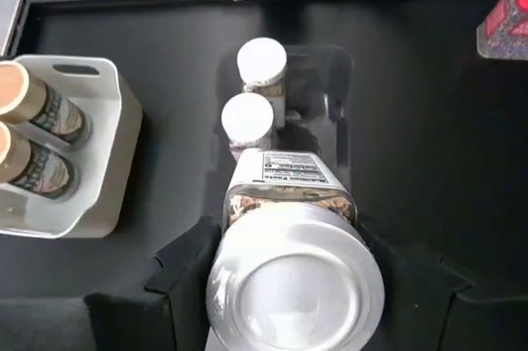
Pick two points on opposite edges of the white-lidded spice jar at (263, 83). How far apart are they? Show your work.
Real size ≈ 3.9 cm
Endpoints: (243, 83), (284, 83)
Size in the image = 284 − 243 = 41 px
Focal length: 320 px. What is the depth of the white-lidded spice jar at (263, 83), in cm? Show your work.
Depth = focal length × real size ÷ size in the image = 320 × 3.9 ÷ 41 = 30.4 cm
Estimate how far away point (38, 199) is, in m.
0.393
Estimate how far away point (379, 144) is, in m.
0.374
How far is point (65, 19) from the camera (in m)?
0.476
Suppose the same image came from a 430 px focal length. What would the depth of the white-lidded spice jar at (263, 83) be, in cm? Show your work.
Depth = focal length × real size ÷ size in the image = 430 × 3.9 ÷ 41 = 40.9 cm
